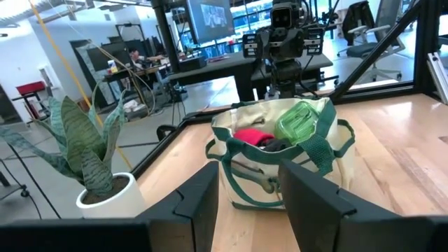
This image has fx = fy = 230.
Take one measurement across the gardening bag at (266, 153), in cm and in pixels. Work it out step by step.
Real size ~ 20.4 cm
Endpoints: (206, 155), (353, 152)
Apparent size = sqrt((353 - 206)**2 + (155 - 152)**2) = 147 px
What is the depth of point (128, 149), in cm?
319.9
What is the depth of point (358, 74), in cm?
65.9
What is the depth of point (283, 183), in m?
0.100
